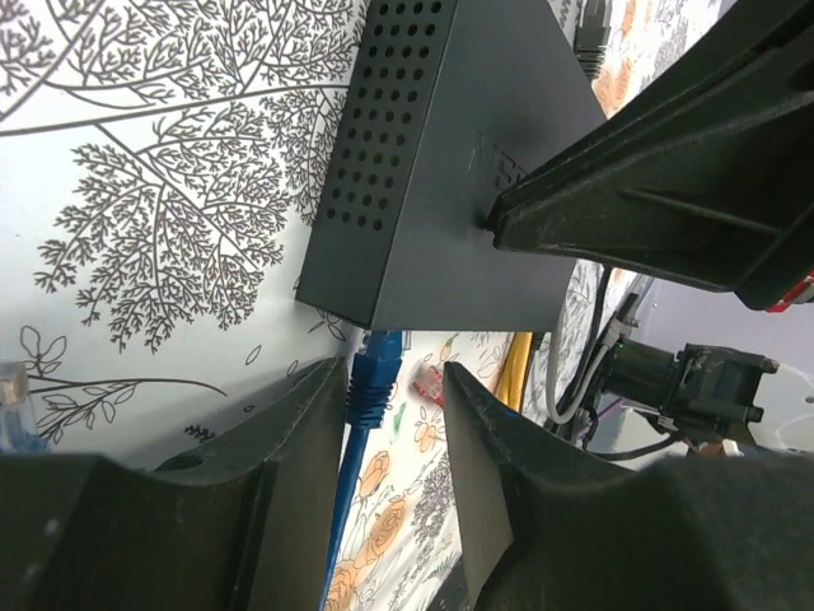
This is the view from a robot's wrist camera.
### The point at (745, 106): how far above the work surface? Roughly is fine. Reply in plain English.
It's 8 centimeters up.

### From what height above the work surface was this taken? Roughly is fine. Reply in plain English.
The camera is at 9 centimeters.

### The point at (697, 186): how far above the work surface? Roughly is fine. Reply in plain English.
It's 7 centimeters up.

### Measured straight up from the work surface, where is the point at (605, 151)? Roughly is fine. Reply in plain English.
It's 5 centimeters up.

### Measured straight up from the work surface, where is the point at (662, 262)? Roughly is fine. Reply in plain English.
It's 7 centimeters up.

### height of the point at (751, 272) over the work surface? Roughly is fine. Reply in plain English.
Its height is 9 centimeters.

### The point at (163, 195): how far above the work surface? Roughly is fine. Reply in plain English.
Its height is 0 centimeters.

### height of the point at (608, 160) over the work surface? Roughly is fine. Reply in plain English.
Its height is 5 centimeters.

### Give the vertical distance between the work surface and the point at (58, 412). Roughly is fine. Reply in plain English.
Its height is 0 centimeters.

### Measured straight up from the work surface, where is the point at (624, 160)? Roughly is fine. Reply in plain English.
Its height is 6 centimeters.

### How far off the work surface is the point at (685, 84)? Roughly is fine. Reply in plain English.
Its height is 7 centimeters.

